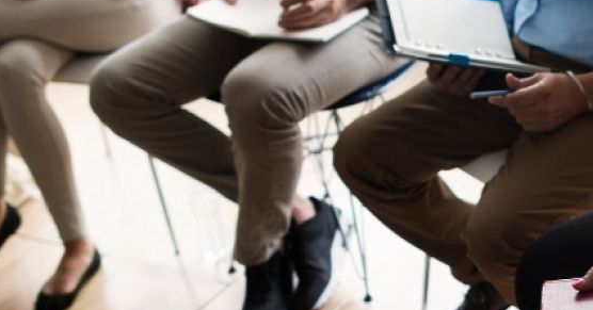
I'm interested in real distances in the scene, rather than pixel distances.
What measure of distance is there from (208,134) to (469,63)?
733mm

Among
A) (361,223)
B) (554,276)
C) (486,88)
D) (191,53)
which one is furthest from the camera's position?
(361,223)

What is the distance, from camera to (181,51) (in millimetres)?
1934

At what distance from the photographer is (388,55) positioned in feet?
5.89

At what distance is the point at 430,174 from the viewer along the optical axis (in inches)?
64.3

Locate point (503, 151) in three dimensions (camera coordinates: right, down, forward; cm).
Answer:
(37, -1, 158)

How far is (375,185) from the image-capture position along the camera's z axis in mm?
1684

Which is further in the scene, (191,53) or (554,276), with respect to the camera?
(191,53)

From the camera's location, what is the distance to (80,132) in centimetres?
301

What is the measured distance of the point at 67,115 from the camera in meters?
3.15

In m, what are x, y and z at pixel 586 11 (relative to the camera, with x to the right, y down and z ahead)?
(0.49, -0.24, 1.46)

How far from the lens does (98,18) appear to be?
2069 mm

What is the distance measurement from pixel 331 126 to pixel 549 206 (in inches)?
57.4

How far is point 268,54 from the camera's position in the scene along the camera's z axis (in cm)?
177

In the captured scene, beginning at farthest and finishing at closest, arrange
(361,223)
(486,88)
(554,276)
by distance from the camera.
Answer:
(361,223) > (486,88) > (554,276)

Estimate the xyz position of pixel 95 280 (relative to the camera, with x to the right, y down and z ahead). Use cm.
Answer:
(-47, 30, 223)

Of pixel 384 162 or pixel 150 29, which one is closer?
pixel 384 162

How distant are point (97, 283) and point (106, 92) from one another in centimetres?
53

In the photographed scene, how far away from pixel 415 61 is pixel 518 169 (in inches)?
11.4

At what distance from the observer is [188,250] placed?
2.31m

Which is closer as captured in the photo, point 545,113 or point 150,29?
point 545,113

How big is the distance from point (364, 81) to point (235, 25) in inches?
10.9

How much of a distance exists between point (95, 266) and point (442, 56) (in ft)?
3.75
